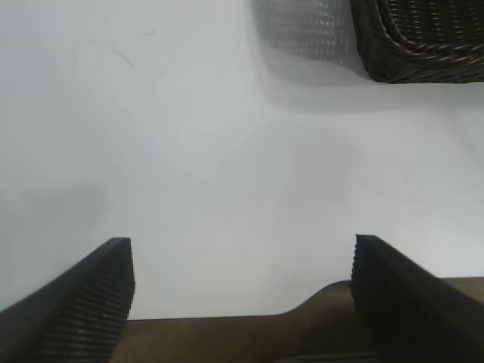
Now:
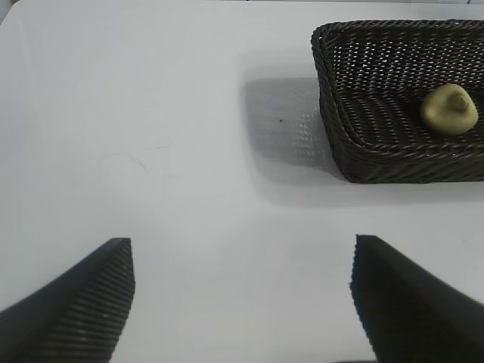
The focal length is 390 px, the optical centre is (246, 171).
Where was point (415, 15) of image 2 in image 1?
out of view
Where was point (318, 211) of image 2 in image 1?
[335, 118]
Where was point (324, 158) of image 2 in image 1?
[347, 50]
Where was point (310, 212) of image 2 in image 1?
[326, 119]
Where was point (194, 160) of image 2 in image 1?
[189, 53]
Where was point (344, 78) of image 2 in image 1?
out of view
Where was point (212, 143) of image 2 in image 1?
[211, 29]
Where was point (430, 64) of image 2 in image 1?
out of view
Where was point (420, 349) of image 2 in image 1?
on the gripper
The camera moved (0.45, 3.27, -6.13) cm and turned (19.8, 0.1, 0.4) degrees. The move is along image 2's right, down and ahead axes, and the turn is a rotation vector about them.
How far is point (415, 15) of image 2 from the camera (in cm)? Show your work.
In image 1: out of view, so can't triangulate
Depth ~ 65.8 cm
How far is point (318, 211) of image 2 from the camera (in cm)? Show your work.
In image 1: (335, 118)
Lens distortion: small
With the camera's turn undone = (335, 118) rotated by (-19.8, -0.1, -0.4) degrees = (336, 254)
Disparity in y = 254 - 211 = 43 px
Pixels from centre = 254 - 171 = 83 px
Depth = (focal length * move down - pixels from centre * move ahead) / disparity = (390 * 3.27 - 83 * (-6.13)) / 43 = (1275.3 - (-508.79)) / 43 = 1784.09 / 43 = 41.5 cm
